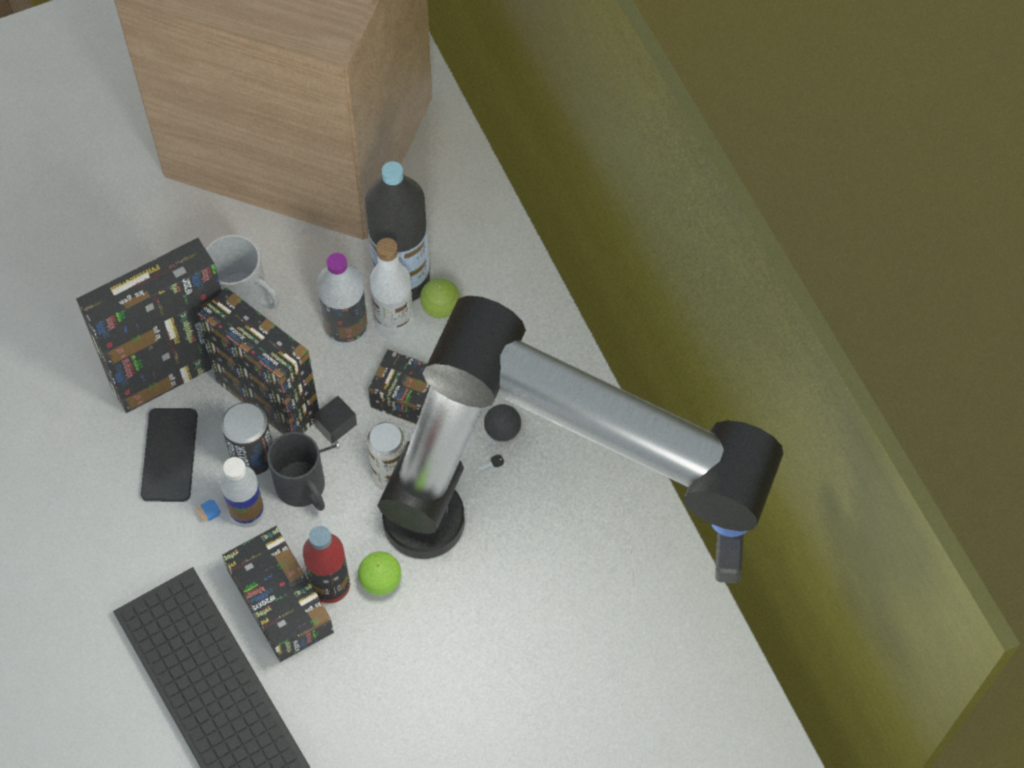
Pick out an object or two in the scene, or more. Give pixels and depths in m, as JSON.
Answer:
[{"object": "ball", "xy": [502, 422], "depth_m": 2.866}, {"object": "bottle", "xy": [342, 302], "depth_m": 2.858}]

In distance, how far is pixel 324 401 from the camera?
115.75 inches

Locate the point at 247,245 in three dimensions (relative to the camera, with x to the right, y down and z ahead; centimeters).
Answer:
(-40.5, -21.2, 295.3)

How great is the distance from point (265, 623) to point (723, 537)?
2.284 ft

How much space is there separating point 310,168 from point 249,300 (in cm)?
22.3

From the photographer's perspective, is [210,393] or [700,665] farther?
[210,393]

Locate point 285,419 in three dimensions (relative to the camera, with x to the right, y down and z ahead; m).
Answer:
(-0.334, 0.052, 2.845)

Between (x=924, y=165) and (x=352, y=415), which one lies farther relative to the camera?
(x=924, y=165)

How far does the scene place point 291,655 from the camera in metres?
2.752

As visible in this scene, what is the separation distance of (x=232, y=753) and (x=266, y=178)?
0.896 metres

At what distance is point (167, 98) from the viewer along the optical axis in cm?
290.1

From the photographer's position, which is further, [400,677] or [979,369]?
[979,369]

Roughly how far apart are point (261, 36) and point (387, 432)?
1.919ft

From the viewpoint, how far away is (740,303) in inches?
100.77

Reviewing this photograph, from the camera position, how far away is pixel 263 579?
2742mm

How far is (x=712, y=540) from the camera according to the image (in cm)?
313.9

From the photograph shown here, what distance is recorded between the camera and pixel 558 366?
228.4 cm

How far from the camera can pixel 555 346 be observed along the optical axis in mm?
2986
